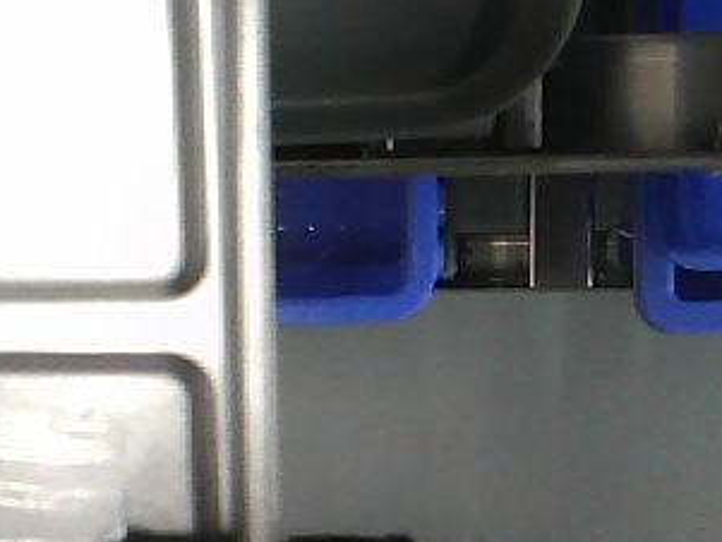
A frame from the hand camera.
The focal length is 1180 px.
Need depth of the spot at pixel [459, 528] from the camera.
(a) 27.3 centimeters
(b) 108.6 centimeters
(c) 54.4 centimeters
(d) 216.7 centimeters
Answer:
(b) 108.6 centimeters
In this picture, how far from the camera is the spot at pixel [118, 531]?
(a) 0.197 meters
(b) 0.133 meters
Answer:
(b) 0.133 meters
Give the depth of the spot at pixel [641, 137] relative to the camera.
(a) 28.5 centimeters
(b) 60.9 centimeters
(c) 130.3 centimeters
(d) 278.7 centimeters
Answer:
(a) 28.5 centimeters
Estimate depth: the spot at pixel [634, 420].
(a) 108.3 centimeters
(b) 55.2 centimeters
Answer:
(a) 108.3 centimeters
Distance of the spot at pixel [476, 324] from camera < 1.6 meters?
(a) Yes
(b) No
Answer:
(a) Yes
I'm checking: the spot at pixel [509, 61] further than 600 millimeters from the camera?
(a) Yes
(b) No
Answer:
(b) No
